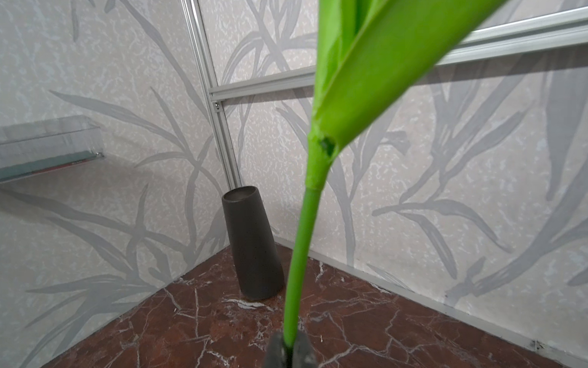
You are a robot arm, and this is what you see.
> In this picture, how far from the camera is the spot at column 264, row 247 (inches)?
Around 19.9 inches
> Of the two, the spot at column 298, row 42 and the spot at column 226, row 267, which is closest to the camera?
The spot at column 298, row 42
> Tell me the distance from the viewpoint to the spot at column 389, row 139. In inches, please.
Around 17.8 inches
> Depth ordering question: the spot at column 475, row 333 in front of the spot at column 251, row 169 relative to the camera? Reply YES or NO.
YES
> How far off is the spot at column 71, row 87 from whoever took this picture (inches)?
Around 20.5 inches
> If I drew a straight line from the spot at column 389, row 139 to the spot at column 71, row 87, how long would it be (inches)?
Around 25.0 inches
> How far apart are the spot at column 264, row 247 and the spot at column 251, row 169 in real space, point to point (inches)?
Around 11.9 inches
